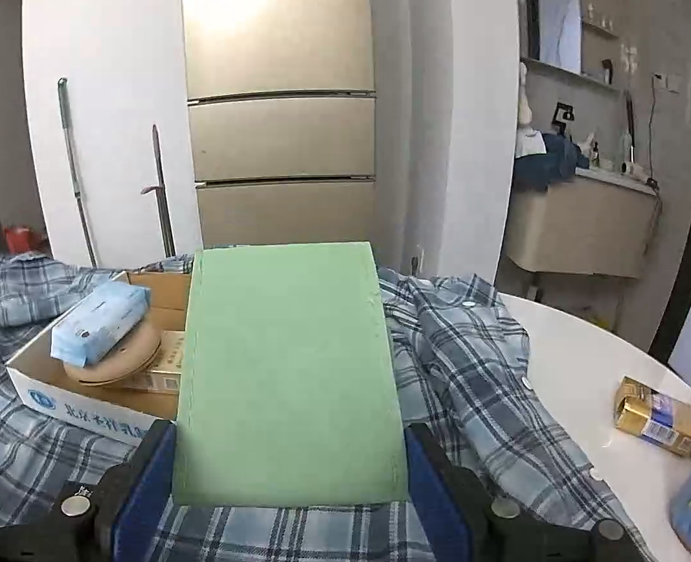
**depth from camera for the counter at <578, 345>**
Roughly 37.0 cm from the viewpoint.

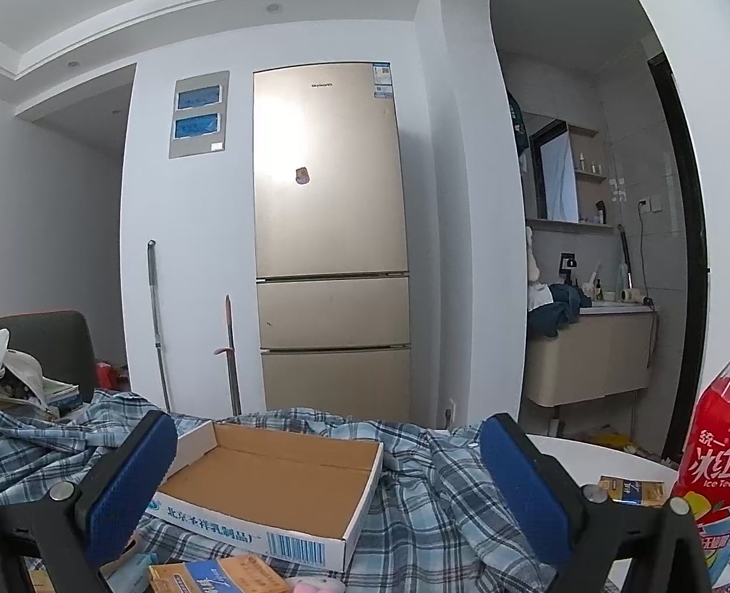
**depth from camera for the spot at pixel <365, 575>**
Roughly 22.8 cm from the viewpoint.

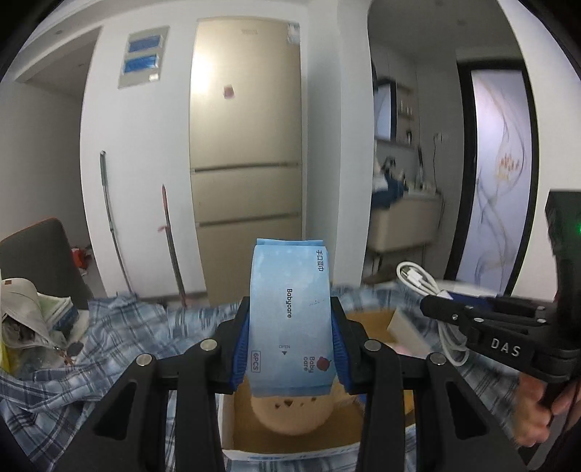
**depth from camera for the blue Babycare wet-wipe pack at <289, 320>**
Roughly 10.1 cm from the viewpoint.

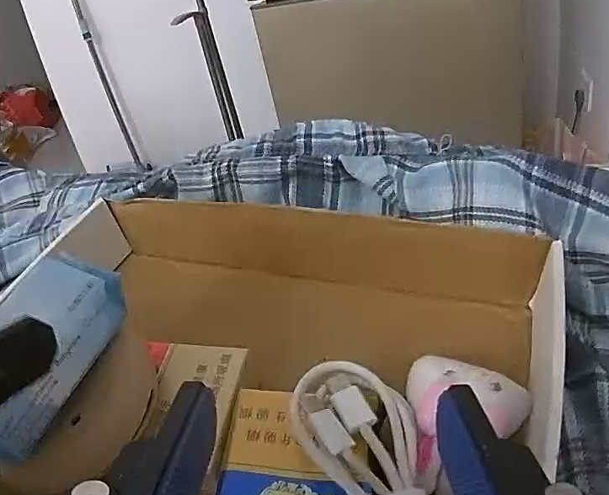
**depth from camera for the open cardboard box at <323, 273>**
Roughly 25.0 cm from the viewpoint.

